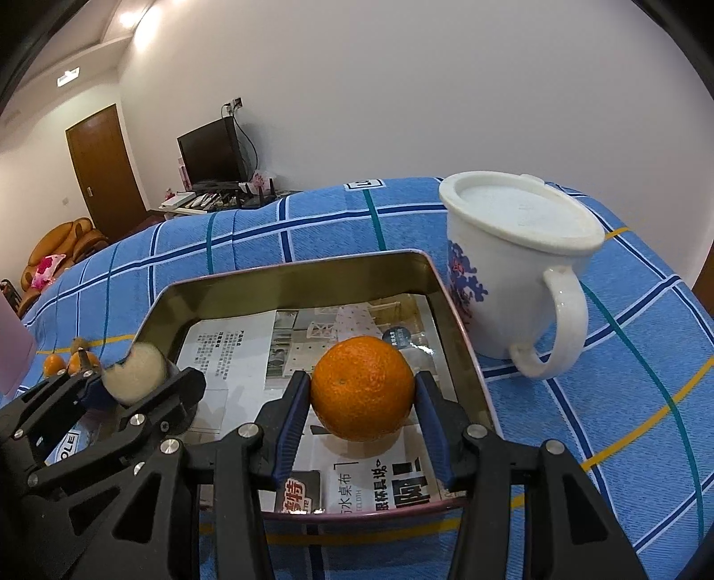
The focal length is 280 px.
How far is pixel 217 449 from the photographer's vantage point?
0.07 meters

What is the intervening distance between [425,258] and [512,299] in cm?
6.7

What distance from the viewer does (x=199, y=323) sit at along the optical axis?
206 millimetres

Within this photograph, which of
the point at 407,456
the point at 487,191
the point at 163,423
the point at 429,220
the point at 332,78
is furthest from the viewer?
the point at 332,78

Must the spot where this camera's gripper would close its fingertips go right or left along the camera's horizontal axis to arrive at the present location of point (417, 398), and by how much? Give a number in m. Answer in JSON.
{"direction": "right", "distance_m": 0.023}

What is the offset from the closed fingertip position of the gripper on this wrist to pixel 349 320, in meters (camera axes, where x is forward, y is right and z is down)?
(0.069, -0.008, -0.028)

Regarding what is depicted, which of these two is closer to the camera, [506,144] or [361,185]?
[361,185]

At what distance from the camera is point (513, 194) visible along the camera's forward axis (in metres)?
0.14

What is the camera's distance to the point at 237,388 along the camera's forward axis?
16.1 centimetres

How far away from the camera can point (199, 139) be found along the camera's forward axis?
53.53 inches

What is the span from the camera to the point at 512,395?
14.2cm

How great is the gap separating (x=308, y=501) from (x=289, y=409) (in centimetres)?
6.1

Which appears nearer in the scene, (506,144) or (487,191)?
(487,191)

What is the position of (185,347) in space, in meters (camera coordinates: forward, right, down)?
(0.187, -0.140, 0.032)

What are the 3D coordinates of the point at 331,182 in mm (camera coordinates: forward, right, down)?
(1299, -144, -645)

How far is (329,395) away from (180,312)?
0.540ft

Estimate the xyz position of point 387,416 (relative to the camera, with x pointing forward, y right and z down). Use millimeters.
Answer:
(103, 11, 43)

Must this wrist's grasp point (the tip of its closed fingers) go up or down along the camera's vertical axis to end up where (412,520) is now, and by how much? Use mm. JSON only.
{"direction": "down", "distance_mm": 64}

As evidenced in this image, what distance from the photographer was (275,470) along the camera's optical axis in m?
0.07

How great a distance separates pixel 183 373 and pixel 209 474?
0.212 feet

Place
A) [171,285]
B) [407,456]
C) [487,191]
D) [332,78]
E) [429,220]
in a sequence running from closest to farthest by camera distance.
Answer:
[407,456]
[487,191]
[171,285]
[429,220]
[332,78]

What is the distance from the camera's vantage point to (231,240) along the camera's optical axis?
22.2 cm

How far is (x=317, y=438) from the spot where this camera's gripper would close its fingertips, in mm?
42

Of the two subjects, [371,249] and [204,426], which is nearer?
[204,426]

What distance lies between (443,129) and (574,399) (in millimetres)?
1064

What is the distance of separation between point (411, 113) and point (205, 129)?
1.31 m

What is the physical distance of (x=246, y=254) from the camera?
0.22m
